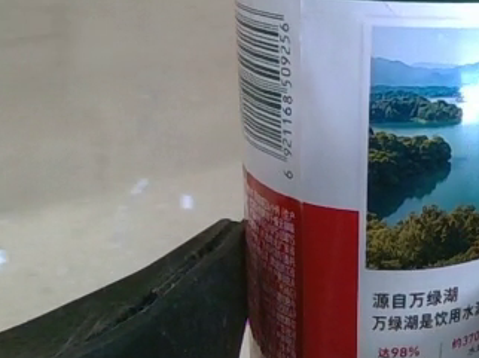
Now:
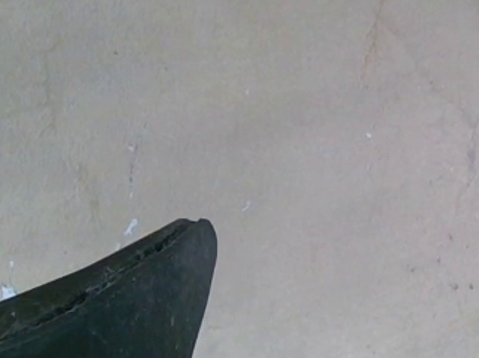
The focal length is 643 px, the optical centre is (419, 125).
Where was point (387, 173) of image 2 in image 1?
hidden
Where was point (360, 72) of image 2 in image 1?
hidden
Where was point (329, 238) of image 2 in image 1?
hidden
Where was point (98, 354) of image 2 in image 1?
on the gripper
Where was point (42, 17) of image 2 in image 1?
out of view
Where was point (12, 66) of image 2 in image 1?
out of view
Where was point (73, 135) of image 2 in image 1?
[85, 76]
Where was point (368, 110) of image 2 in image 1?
hidden
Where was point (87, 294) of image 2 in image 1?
on the gripper
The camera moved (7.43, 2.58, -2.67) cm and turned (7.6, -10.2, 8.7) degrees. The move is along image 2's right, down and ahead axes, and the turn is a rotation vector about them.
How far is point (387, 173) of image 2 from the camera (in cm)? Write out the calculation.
In image 1: hidden, so can't triangulate
Depth by eye ≈ 37.8 cm
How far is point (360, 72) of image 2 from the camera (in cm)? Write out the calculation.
In image 1: hidden, so can't triangulate
Depth by eye ≈ 37.7 cm
